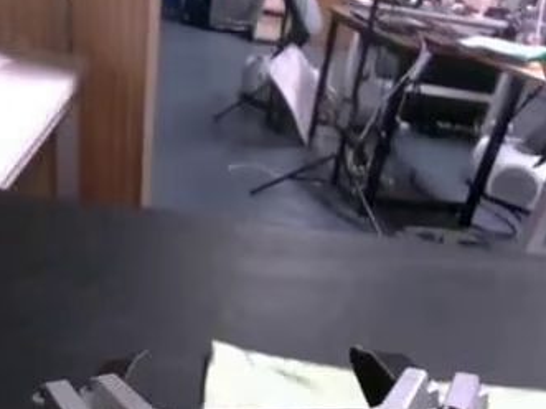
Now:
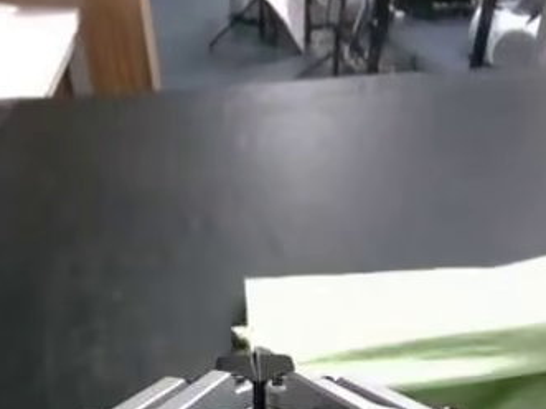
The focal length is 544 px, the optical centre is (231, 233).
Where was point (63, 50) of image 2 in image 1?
[42, 124]
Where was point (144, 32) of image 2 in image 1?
[144, 114]
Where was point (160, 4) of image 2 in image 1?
[174, 67]
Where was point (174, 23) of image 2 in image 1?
[183, 89]
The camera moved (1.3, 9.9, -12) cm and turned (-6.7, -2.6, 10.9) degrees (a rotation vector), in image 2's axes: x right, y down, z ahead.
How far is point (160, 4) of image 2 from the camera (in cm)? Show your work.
In image 1: (174, 67)
Lens distortion: small
Without the rotation = (174, 67) rotated by (6.7, 2.6, -10.9) degrees = (159, 8)
Shift in y = 8 - 4 = 4 px, too small to triangulate
Depth by eye ≈ 434.0 cm
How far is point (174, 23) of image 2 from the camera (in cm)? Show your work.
In image 1: (183, 89)
Lens distortion: small
Without the rotation = (183, 89) rotated by (6.7, 2.6, -10.9) degrees = (173, 29)
Shift in y = 29 - 23 = 6 px, too small to triangulate
Depth by eye ≈ 383.2 cm
